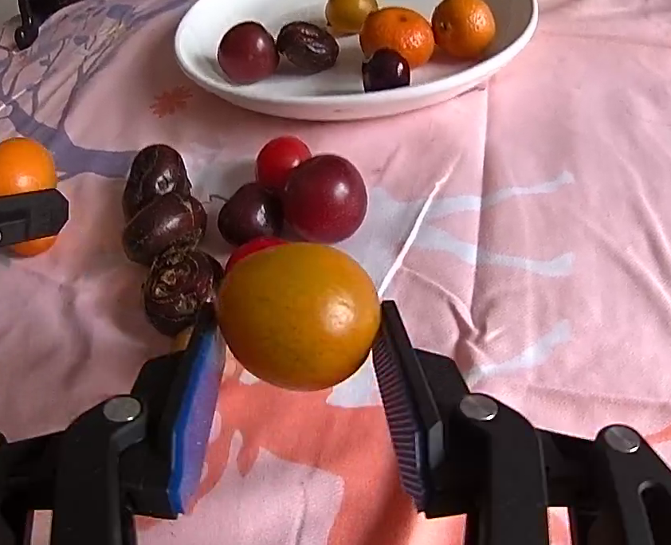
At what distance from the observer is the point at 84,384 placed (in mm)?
194

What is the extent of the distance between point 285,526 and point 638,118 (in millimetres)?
273

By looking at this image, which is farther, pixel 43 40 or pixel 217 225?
pixel 43 40

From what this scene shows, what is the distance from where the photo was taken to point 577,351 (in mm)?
173

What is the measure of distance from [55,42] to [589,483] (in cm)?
58.1

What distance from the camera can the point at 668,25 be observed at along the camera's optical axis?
278 mm

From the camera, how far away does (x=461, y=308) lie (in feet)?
0.636

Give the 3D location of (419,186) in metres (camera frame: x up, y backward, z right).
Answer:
(0.041, -0.235, 0.041)

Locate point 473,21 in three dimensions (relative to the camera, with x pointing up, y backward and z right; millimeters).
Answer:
(145, -256, 85)

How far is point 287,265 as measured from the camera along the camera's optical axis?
0.108m

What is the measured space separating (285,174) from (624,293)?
164 mm

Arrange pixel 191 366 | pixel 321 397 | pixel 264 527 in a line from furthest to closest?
pixel 321 397 > pixel 264 527 > pixel 191 366

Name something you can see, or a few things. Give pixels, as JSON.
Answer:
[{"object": "plate", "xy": [229, 87]}]

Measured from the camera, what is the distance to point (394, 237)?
0.220 m

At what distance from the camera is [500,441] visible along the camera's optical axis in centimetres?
7.5

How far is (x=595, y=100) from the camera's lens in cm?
25.2

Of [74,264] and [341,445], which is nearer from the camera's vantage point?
[341,445]

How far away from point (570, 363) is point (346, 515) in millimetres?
98
